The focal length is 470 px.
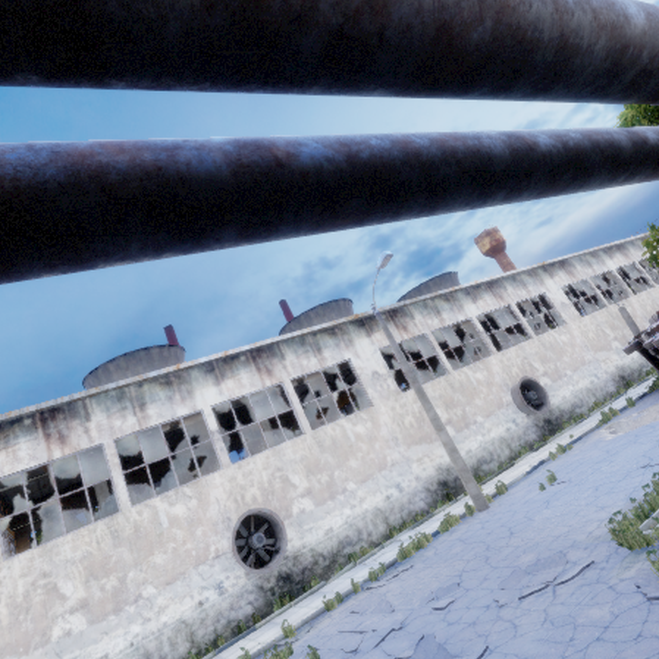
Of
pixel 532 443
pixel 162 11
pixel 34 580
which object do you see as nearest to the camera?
pixel 162 11

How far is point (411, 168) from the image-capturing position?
2.80m

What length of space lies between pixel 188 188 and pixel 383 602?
551 inches

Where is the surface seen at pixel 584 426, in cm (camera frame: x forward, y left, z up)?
(2731, -1359, -499)

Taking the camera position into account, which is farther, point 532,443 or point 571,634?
point 532,443

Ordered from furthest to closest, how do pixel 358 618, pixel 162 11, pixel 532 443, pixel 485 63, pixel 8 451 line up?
pixel 532 443
pixel 8 451
pixel 358 618
pixel 485 63
pixel 162 11

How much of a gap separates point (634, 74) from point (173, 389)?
65.0ft

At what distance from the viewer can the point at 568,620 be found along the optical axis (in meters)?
8.60

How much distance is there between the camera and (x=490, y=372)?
95.1 feet

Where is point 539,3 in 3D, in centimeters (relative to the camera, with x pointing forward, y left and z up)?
(196, -90, 141)

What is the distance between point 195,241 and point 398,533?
21.5 meters

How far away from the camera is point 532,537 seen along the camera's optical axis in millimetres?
13428

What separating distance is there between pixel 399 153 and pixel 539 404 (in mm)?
29444

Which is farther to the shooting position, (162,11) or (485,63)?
(485,63)

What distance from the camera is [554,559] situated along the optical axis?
11.1 m

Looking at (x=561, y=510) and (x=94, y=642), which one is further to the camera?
(x=94, y=642)

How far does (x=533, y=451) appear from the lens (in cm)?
2656

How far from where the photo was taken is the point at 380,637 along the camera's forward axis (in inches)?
443

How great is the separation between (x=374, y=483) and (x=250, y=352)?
8236 millimetres

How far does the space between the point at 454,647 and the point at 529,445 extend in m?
20.2

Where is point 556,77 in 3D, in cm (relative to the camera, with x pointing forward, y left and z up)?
(230, -112, 126)

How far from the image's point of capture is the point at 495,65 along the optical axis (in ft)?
6.52

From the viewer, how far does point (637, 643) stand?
7.20m
